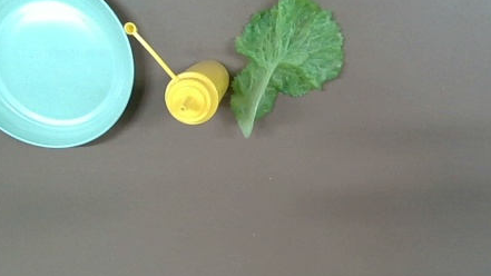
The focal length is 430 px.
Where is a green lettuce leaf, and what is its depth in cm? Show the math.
Location: (292, 40)
Edges: (233, 87), (333, 21)
Size in pixels = sqrt((333 - 233)^2 + (87 - 21)^2) = 120 px
True size: about 13.9 cm
Distance from the camera = focal length * true size / size in pixels = 430 * 13.9 / 120 = 49.8 cm
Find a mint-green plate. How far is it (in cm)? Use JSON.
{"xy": [41, 50], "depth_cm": 49.7}
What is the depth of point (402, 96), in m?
0.532
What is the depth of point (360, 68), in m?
0.521
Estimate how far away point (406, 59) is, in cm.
51.9
